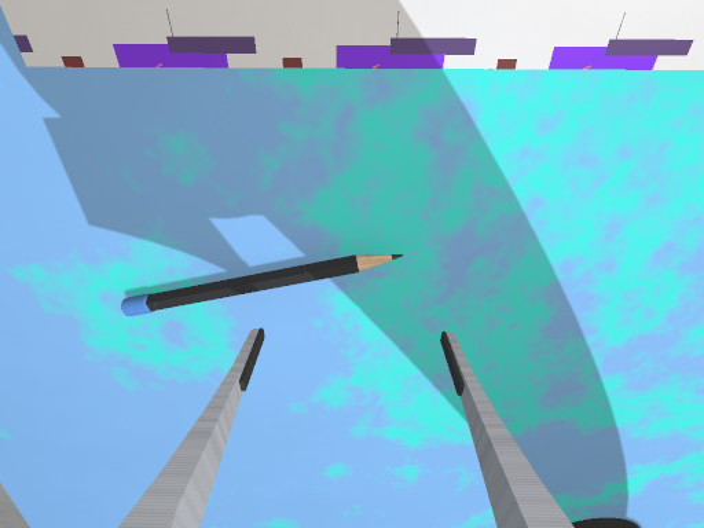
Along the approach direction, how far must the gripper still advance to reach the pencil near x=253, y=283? 1.4cm.
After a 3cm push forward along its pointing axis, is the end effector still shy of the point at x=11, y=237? No.
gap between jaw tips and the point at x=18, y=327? 15.7cm.
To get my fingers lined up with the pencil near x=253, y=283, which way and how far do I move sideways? Left: 4.0cm.
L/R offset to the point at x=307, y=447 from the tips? Left: 2.8cm.
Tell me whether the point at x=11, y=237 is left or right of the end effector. Left.
